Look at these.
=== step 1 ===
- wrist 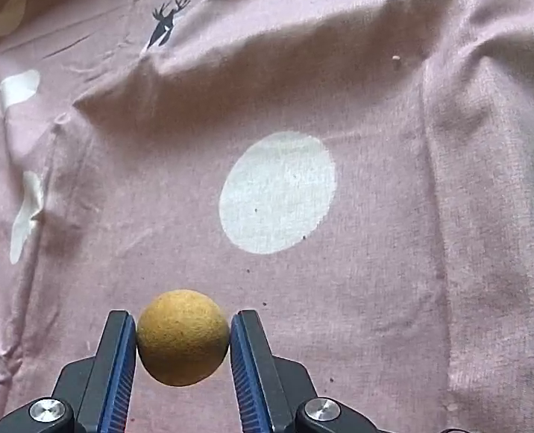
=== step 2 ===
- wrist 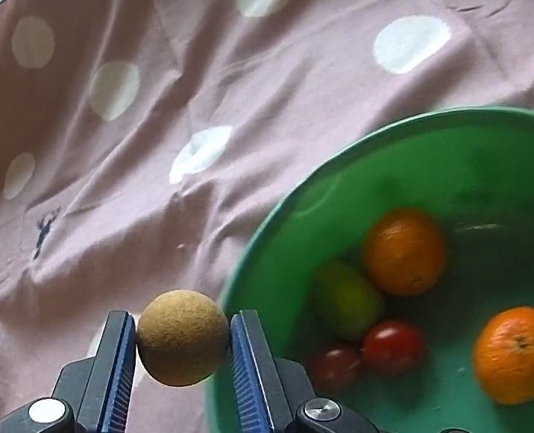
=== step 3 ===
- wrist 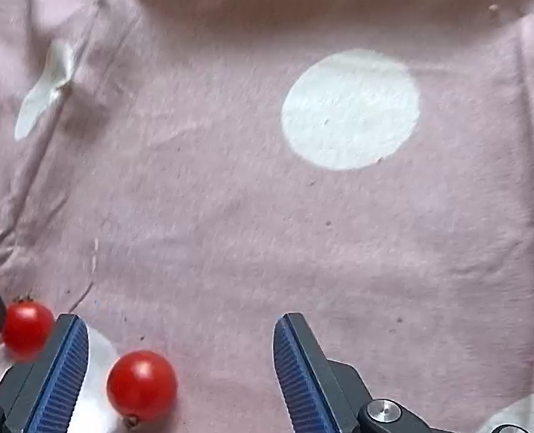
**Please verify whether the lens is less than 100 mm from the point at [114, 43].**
No

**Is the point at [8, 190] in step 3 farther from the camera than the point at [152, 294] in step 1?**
No

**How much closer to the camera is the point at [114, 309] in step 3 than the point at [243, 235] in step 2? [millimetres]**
86 mm

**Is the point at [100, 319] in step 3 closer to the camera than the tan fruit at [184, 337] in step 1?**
No

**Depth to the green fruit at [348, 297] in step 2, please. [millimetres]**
231 mm

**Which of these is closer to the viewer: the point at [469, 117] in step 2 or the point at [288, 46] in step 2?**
The point at [469, 117] in step 2

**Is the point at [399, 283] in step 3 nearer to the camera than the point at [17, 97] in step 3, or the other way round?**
The point at [399, 283] in step 3

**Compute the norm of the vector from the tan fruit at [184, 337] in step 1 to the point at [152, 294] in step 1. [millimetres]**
145 mm

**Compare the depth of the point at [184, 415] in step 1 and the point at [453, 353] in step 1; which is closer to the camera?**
The point at [453, 353] in step 1

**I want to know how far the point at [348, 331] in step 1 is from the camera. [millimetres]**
200 mm

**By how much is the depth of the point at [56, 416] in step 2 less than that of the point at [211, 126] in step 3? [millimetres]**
166 mm

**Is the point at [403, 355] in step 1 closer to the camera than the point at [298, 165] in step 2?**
Yes

